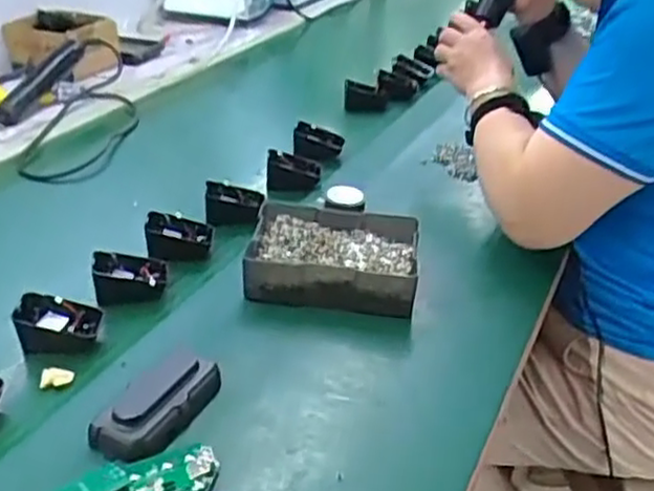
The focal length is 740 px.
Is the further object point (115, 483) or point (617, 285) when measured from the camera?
point (617, 285)

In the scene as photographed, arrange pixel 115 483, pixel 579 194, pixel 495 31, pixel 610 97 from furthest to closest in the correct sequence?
1. pixel 495 31
2. pixel 579 194
3. pixel 610 97
4. pixel 115 483

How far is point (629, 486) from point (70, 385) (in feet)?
2.012

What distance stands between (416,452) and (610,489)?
1.382ft

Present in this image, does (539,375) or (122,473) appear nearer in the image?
(122,473)

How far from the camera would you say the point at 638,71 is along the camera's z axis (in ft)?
2.191

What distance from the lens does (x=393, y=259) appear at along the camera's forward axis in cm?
71.1

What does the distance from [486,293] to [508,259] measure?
62 mm

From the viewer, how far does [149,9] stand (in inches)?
65.20

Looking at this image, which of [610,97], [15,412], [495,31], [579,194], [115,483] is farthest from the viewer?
[495,31]

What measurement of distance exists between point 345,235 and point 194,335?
0.596 ft

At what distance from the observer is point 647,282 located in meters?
0.754

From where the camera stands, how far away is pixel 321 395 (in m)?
0.581

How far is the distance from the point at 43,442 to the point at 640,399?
22.58 inches

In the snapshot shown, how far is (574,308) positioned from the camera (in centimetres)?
81.6

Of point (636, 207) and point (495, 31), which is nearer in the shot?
point (636, 207)

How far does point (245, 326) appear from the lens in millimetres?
677

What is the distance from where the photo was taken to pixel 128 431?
1.682 feet

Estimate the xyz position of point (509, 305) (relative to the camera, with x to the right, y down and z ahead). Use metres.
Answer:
(0.176, 0.058, 0.712)

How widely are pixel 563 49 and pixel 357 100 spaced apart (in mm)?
301

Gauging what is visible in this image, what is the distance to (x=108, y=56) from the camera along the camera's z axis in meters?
1.231

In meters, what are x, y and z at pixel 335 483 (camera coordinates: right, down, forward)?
(0.006, 0.164, 0.512)

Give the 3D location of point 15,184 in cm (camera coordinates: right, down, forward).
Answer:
(-39.8, -7.8, 95.4)
